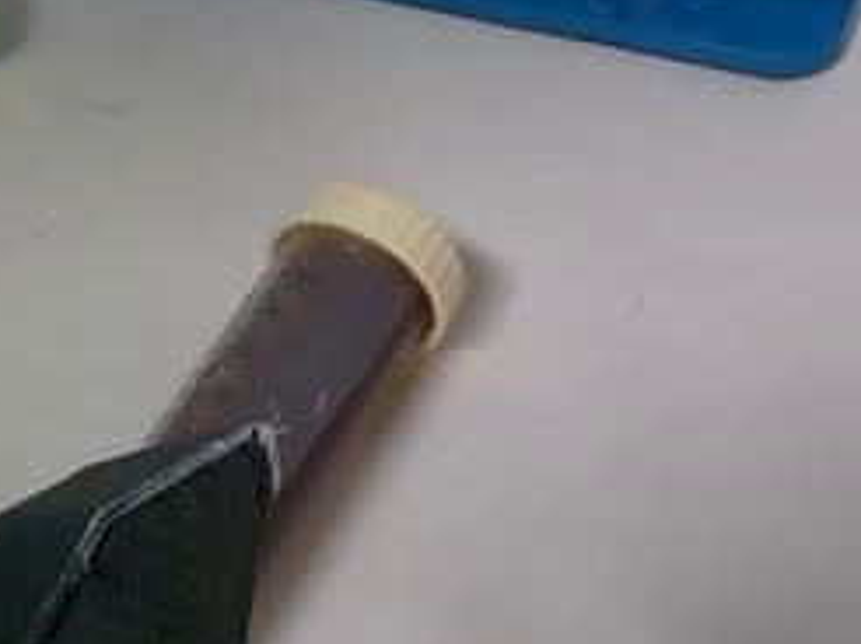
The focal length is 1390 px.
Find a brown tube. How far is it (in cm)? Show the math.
Position in the image: (299, 341)
Opposite edges: (247, 301), (379, 387)
Apparent span = √((379 - 247)² + (387 - 301)²) = 158 px
Actual span ≈ 2.7 cm
Depth = focal length · actual span / apparent span = 1390 · 2.7 / 158 = 23.8 cm
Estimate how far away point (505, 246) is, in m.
0.268
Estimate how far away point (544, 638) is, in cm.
20.9
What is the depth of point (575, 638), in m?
0.209
